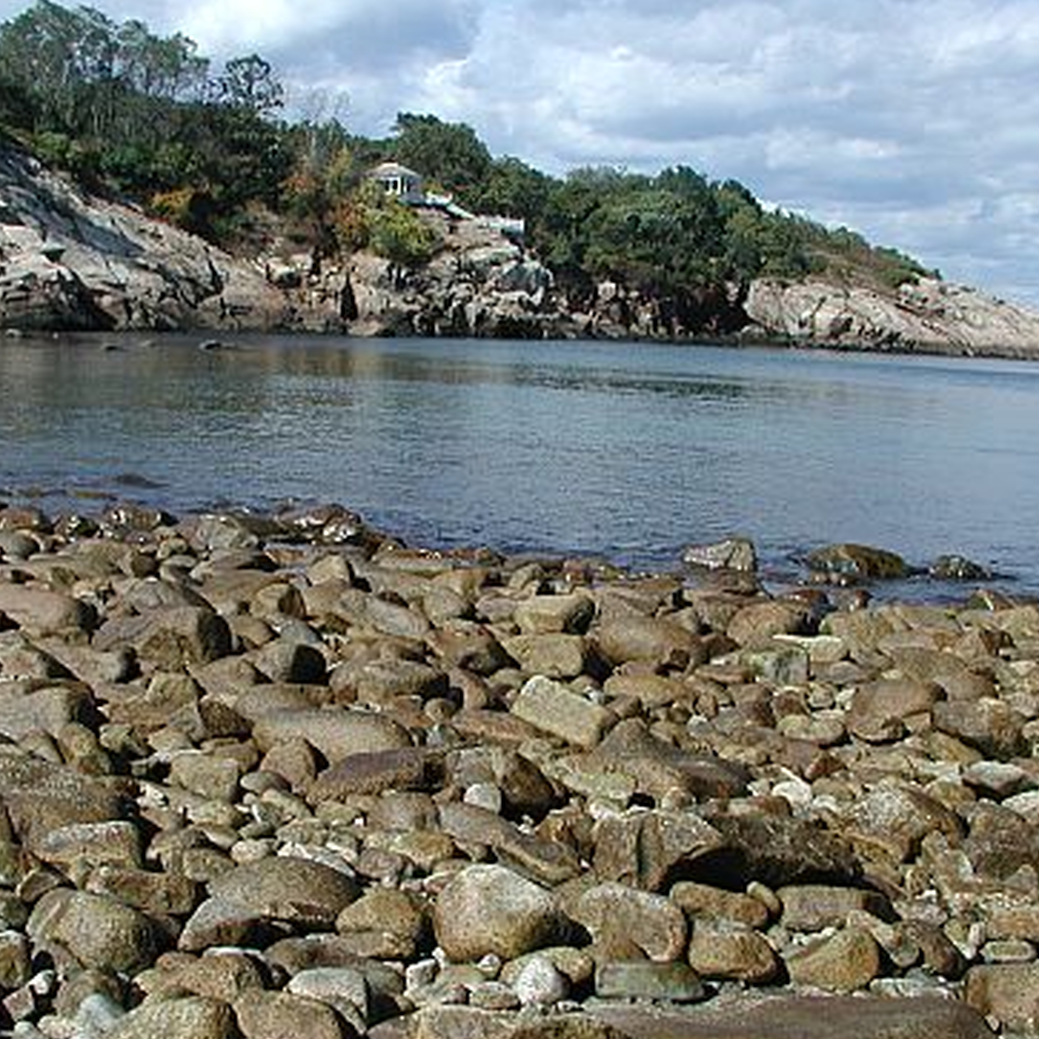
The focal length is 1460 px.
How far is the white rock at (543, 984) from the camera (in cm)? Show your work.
Edges: (512, 985), (567, 985)
Actual span: about 26.9 cm
Apparent span = 567 - 512 = 55 px
Distance = focal length * actual span / apparent span = 1460 * 26.9 / 55 = 714.1 cm
